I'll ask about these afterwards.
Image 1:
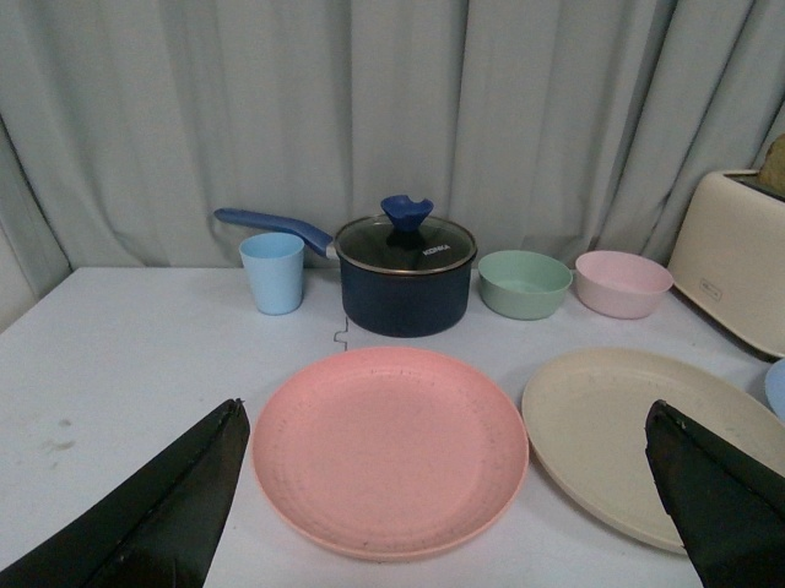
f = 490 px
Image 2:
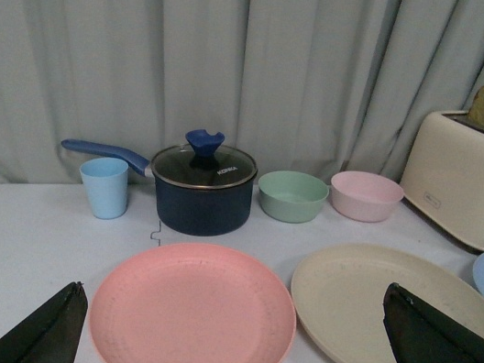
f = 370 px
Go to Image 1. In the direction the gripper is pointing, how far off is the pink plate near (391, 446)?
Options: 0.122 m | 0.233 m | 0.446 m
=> 0.233 m
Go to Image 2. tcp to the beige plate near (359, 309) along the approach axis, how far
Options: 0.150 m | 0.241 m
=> 0.241 m
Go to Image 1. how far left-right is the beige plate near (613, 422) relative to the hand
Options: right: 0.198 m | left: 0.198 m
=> right: 0.198 m
